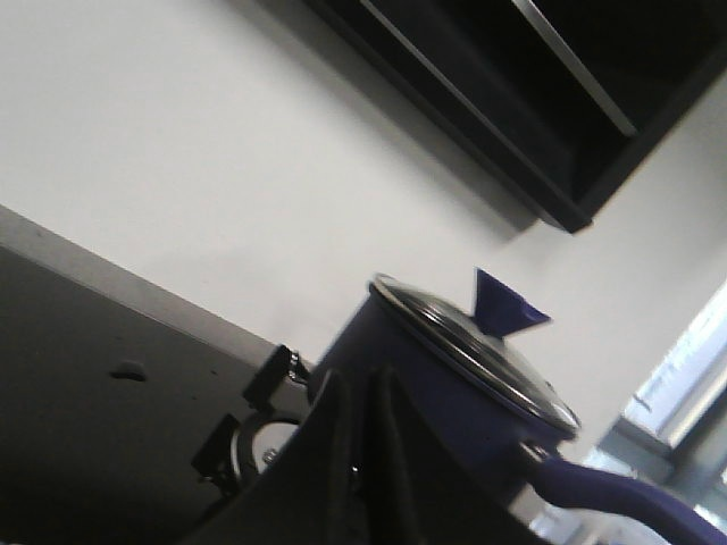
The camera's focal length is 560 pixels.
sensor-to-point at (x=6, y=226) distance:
18.4 inches.
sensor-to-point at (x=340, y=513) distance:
2.6 inches.
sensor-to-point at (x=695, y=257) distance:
32.7 inches.
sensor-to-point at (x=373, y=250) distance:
25.0 inches.
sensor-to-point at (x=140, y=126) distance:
19.7 inches.
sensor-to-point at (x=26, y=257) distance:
17.4 inches.
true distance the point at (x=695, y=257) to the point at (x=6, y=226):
34.0 inches.
